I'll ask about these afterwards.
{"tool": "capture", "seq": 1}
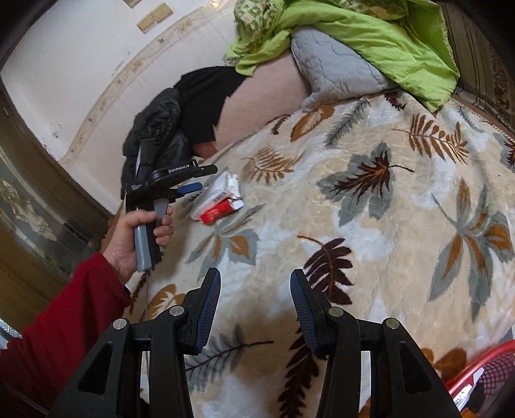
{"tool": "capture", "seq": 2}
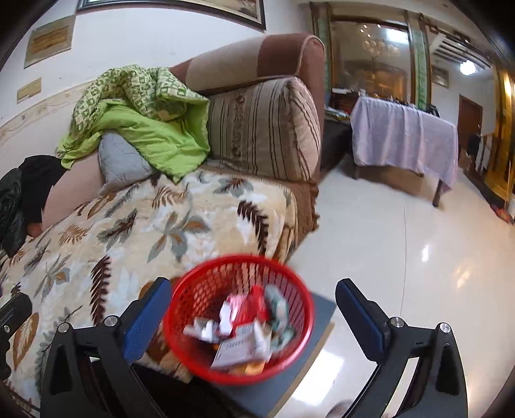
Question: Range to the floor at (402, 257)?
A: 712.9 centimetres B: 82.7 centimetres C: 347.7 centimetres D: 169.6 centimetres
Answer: B: 82.7 centimetres

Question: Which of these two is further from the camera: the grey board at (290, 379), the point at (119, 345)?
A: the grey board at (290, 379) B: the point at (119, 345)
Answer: A: the grey board at (290, 379)

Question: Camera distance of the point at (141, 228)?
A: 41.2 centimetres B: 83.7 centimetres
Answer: A: 41.2 centimetres

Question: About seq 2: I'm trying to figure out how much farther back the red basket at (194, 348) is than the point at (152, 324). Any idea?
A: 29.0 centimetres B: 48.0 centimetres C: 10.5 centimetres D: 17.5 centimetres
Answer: D: 17.5 centimetres

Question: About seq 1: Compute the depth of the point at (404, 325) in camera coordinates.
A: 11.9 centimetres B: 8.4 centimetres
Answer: A: 11.9 centimetres

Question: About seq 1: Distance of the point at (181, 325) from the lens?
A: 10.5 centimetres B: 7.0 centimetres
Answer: B: 7.0 centimetres

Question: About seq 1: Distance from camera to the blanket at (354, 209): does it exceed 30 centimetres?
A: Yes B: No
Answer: B: No

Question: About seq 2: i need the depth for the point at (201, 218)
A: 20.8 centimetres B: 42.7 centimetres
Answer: B: 42.7 centimetres

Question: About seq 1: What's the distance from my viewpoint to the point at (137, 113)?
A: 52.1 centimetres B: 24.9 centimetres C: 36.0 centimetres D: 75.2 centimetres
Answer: D: 75.2 centimetres

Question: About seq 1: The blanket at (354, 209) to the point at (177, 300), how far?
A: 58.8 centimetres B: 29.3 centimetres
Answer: B: 29.3 centimetres

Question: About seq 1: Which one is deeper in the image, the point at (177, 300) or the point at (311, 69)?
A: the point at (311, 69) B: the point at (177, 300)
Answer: A: the point at (311, 69)

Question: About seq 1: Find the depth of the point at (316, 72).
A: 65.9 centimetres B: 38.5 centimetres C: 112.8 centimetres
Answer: B: 38.5 centimetres

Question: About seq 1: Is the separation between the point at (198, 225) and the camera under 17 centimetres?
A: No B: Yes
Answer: A: No

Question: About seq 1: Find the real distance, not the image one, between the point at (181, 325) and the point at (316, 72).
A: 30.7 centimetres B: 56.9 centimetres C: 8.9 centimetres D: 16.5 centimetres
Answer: B: 56.9 centimetres

